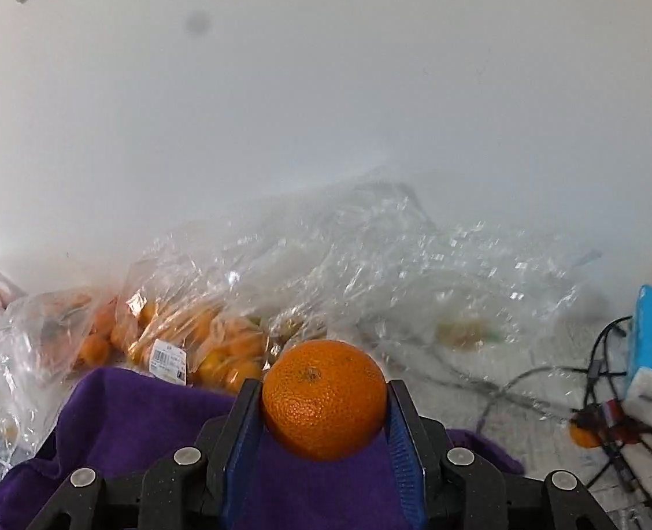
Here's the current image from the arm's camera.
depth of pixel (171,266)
325 millimeters
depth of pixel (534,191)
285 millimeters
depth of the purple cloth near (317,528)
183 millimeters
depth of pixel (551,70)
228 millimeters
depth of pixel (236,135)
309 millimeters
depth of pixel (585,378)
250 millimeters
